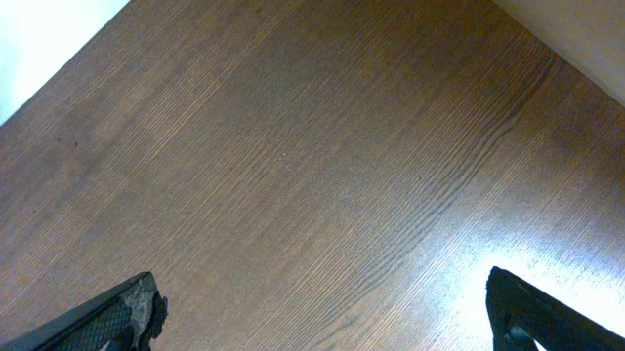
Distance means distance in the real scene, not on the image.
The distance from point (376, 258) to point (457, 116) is 18.1 cm.
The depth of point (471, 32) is 36.3 cm.
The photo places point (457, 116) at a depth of 35.0 cm.
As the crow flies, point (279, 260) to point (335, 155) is 12.6 cm.
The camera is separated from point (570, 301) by 32.8 cm.
